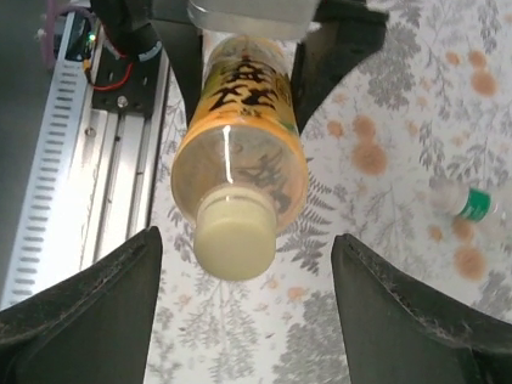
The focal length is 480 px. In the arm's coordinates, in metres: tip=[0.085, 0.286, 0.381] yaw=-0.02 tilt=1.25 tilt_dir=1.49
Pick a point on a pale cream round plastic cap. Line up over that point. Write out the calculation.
Pale cream round plastic cap: at (234, 244)
Where the gripper would land: (235, 260)
Gap right in the picture ≈ -0.001 m
Gap up in the picture ≈ 0.004 m
Picture right, in the arm's axes = (cos(yaw), sin(yaw)) = (cos(-0.02), sin(-0.02)) = (1.000, -0.020)
Picture up, in the arm's axes = (-sin(yaw), cos(yaw)) = (0.020, 1.000)
Move = gap right * picture right + gap up * picture up = -0.001 * (1.000, -0.020) + 0.004 * (0.020, 1.000) = (-0.001, 0.004) m
New position = tip + move = (0.085, 0.286) + (-0.001, 0.004) = (0.084, 0.290) m
Length of the move = sqrt((-0.001)^2 + 0.004^2) = 0.004 m
Already lined up (within 0.02 m)? 0.004 < 0.02, so yes
